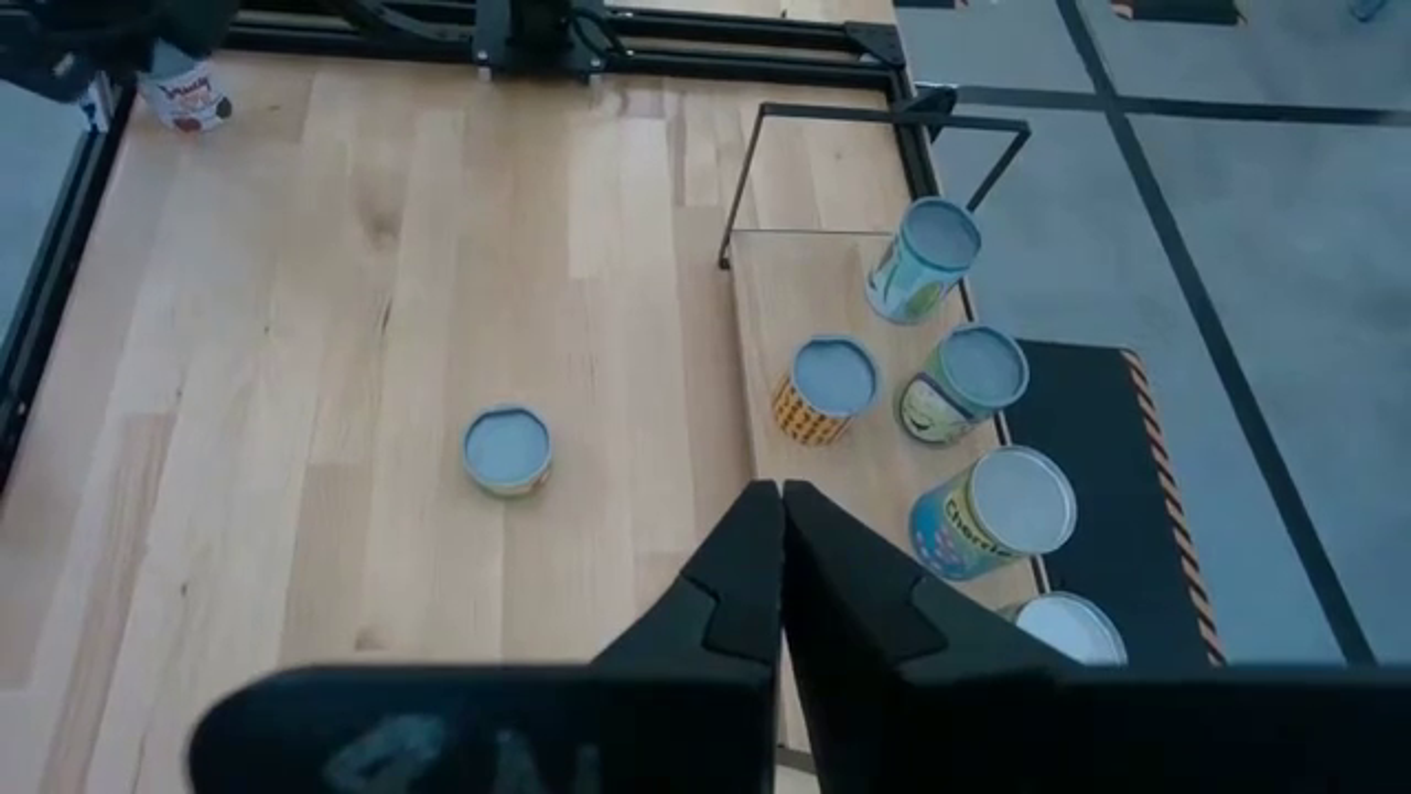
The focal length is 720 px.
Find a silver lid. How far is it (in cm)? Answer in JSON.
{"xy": [1021, 492], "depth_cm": 43.7}
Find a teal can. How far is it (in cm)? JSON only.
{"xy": [933, 250], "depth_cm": 52.8}
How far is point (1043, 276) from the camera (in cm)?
182.8
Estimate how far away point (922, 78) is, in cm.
208.1
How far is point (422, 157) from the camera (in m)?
0.646
